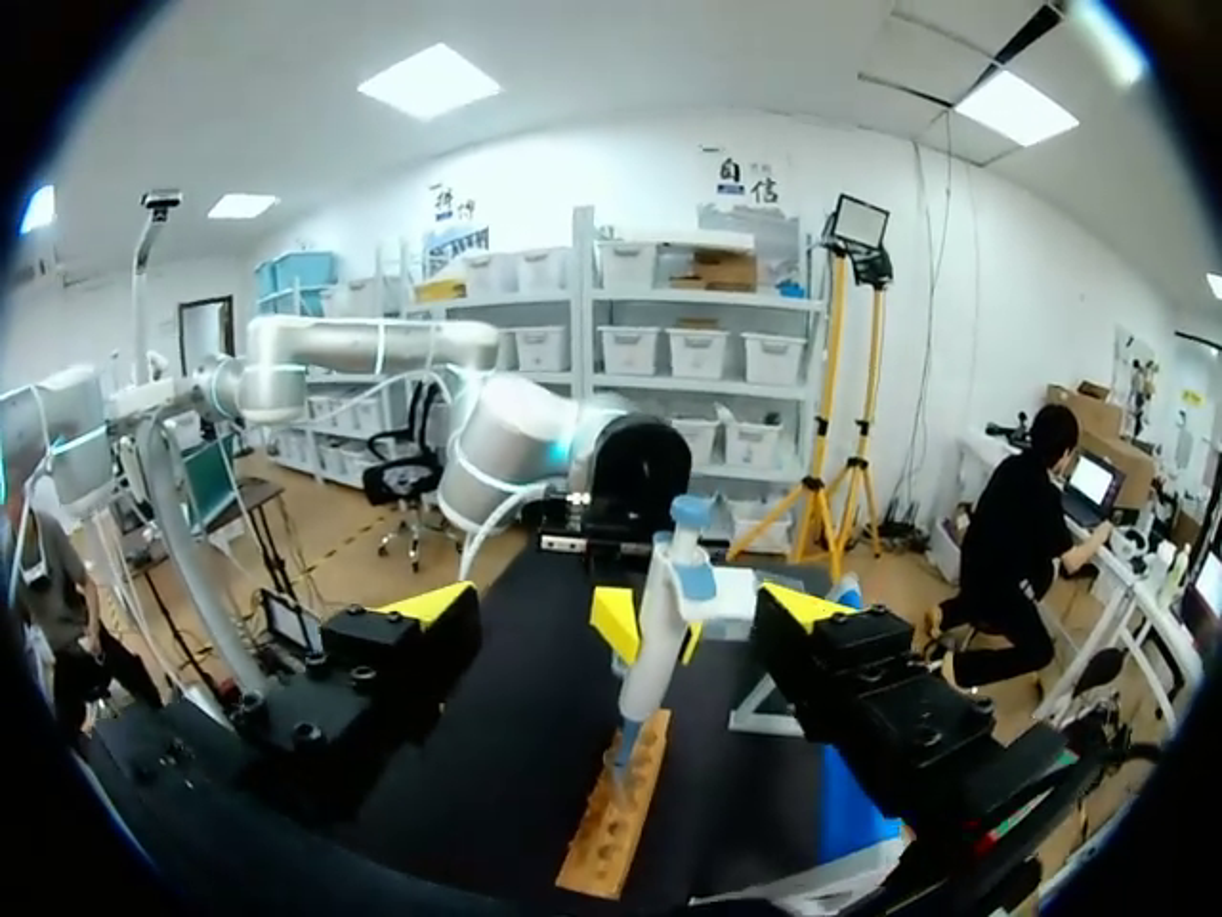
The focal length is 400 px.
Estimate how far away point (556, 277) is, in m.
1.911
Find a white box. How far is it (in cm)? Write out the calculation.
Pixel: (697, 352)
Opposite edges: (671, 353), (724, 353)
Apparent size = 724 - 671 = 53 px
Real size ≈ 25.0 cm
Depth = focal length * real size / apparent size = 400 * 25.0 / 53 = 188.7 cm
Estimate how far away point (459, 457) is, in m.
0.409
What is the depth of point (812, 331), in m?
1.929
